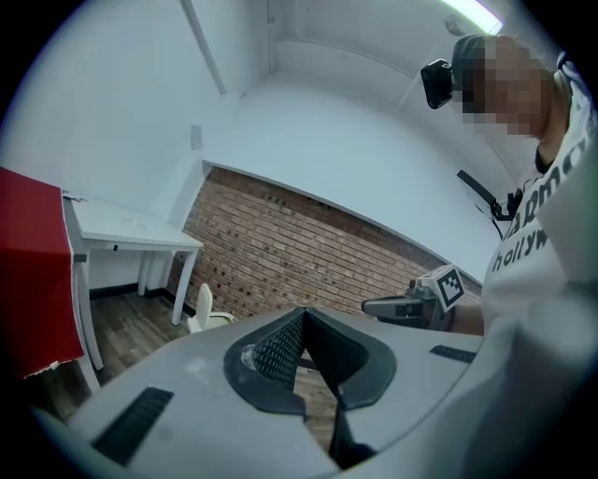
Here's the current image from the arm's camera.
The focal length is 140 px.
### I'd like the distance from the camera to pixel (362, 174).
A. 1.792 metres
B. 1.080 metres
B. 1.080 metres

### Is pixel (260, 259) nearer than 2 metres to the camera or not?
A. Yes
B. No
A. Yes

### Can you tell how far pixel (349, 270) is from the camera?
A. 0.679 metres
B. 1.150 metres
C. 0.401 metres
B. 1.150 metres

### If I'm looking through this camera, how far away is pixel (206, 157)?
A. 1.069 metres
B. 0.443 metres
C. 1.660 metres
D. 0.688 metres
A. 1.069 metres

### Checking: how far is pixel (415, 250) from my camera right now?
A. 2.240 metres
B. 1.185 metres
B. 1.185 metres

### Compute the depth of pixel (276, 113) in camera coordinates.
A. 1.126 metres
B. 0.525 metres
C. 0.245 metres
A. 1.126 metres

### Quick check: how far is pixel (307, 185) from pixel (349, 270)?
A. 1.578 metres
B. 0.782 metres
B. 0.782 metres

